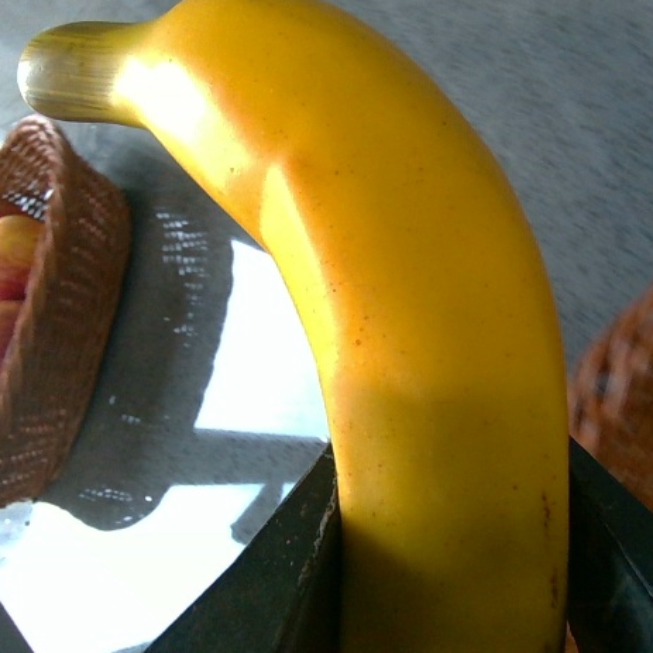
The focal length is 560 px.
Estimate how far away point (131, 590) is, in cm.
35.0
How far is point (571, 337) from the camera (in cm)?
23.0
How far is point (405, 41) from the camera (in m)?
0.325
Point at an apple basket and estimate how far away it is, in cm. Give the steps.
Position in the image: (13, 442)
Endpoints: (22, 498), (61, 132)
Apparent size = √((61 − 22)² + (498 − 132)²) = 368 px
Actual size ≈ 25.6 cm
Depth = focal length × actual size / apparent size = 560 × 25.6 / 368 = 39.0 cm
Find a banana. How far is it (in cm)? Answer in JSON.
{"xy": [308, 124], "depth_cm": 7.5}
